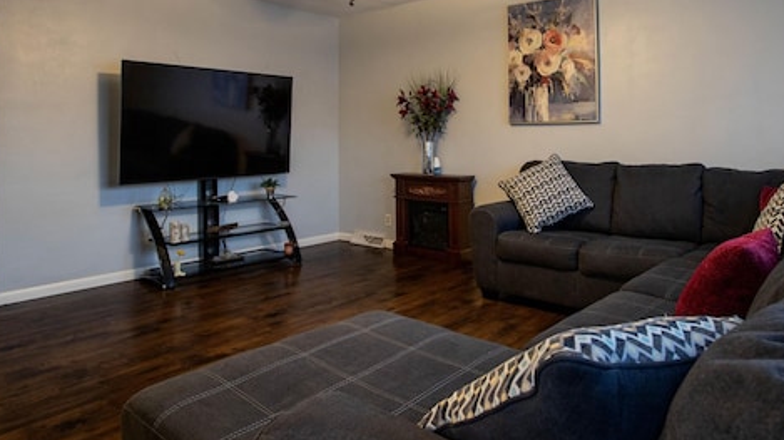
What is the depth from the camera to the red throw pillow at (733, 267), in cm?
132.2
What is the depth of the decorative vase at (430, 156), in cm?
516.0
